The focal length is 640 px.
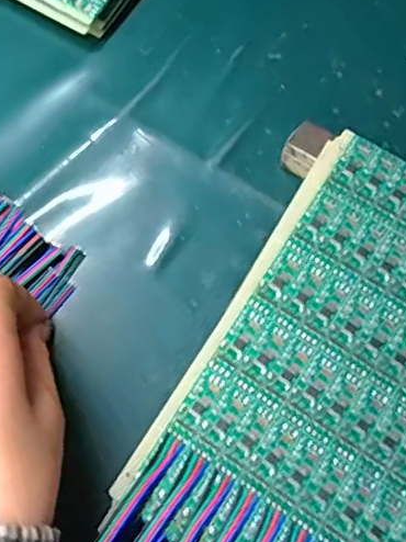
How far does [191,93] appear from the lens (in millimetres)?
357

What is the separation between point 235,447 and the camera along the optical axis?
0.27 m

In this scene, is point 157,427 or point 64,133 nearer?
point 157,427

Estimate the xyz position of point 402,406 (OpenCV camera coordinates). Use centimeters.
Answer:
(8.2, 5.6, 27.6)

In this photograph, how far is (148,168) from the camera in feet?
1.12

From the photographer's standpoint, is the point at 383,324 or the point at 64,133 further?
the point at 64,133

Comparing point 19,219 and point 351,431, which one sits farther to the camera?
point 19,219

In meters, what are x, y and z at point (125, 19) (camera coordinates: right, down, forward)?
(-0.046, -0.148, 0.364)

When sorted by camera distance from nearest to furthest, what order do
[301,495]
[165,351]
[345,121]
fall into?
[301,495] < [165,351] < [345,121]

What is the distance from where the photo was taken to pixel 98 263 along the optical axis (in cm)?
32.7

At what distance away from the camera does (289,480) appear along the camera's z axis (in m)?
0.27

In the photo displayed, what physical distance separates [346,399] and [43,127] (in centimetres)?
21.2

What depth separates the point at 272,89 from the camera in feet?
1.18

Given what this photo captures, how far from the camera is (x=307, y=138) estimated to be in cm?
31.9

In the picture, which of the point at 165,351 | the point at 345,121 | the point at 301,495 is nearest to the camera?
the point at 301,495

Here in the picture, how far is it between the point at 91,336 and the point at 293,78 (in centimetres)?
18.3

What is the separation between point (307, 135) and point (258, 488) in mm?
167

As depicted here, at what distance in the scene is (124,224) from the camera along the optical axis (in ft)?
1.09

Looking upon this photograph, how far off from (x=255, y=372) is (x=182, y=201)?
10.4 centimetres

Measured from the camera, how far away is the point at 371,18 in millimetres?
369

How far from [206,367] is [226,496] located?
5.2 cm

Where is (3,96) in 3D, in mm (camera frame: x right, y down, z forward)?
(-113, -100, 350)

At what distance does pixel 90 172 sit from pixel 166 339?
0.10 m
